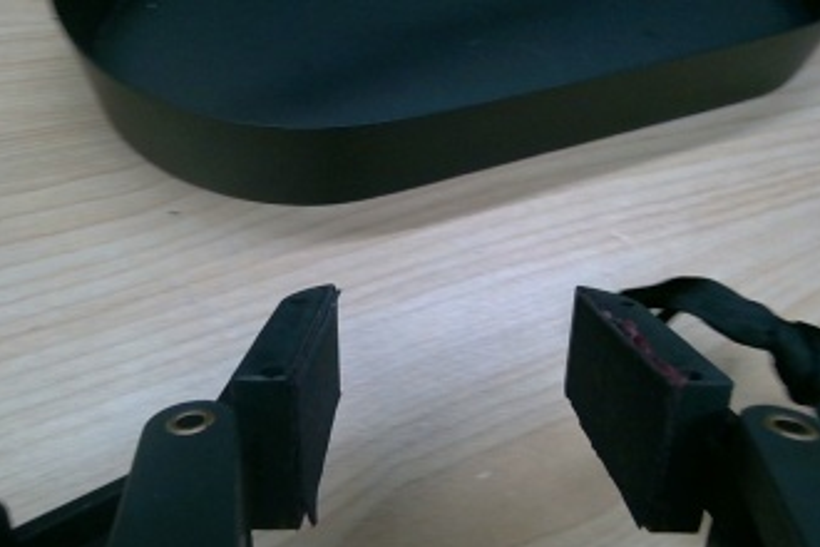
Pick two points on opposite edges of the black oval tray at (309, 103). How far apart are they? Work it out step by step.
Actual size ≈ 21.5 cm
Edges: (100, 101), (739, 101)
Size in the image = 739 − 100 = 639 px
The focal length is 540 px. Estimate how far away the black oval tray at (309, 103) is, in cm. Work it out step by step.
Distance = focal length × actual size ÷ size in the image = 540 × 21.5 ÷ 639 = 18.2 cm
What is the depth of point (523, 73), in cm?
19.4
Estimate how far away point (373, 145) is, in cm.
14.3
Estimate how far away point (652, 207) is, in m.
0.169
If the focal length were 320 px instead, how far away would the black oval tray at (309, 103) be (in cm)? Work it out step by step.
Distance = focal length × actual size ÷ size in the image = 320 × 21.5 ÷ 639 = 10.8 cm
